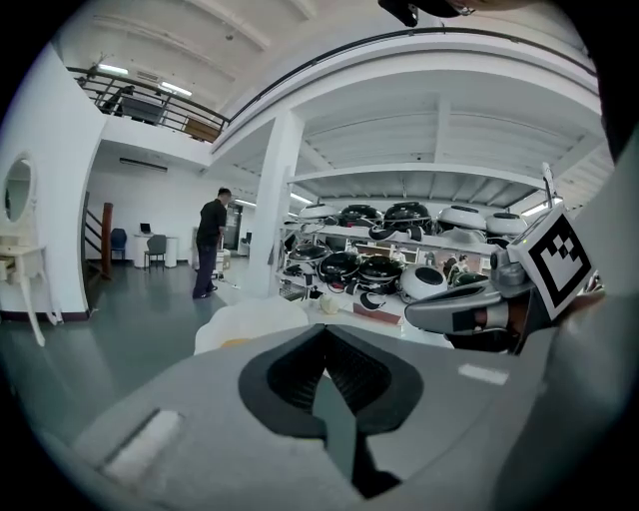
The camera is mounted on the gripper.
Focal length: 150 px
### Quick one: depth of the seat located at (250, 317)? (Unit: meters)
about 1.09 metres

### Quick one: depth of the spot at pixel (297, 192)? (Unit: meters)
about 3.70 metres

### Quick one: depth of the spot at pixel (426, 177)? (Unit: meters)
about 0.81 metres

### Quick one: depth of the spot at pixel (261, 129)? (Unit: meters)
about 1.46 metres

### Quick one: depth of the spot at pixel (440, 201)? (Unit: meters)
about 1.08 metres

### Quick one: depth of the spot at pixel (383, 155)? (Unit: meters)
about 2.06 metres

